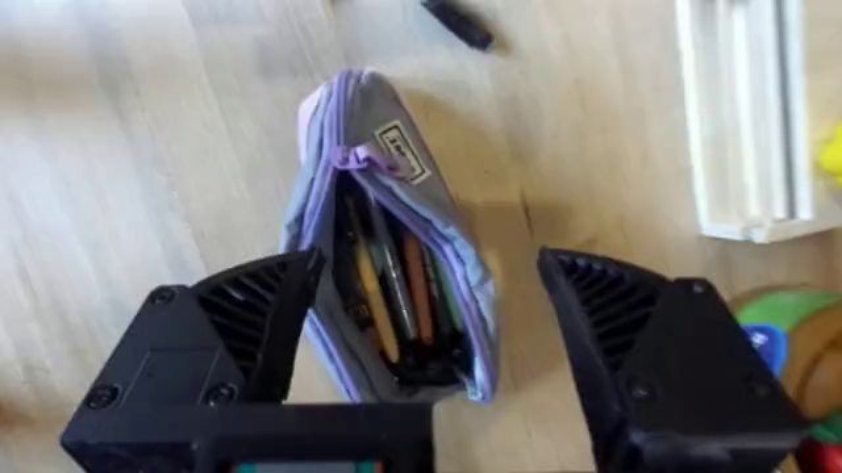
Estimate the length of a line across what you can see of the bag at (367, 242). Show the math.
Physical span ≈ 21.5 cm
Endpoints: (300, 106), (443, 395)
Span in the image = √((443 - 300)² + (395 - 106)²) = 322 px
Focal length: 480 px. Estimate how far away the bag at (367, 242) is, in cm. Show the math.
Depth = focal length × physical span / span in the image = 480 × 21.5 / 322 = 32.0 cm
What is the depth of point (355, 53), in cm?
33.5
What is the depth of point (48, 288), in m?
0.33
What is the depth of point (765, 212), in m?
0.32
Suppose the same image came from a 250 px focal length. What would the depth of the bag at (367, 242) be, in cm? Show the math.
Depth = focal length × physical span / span in the image = 250 × 21.5 / 322 = 16.7 cm
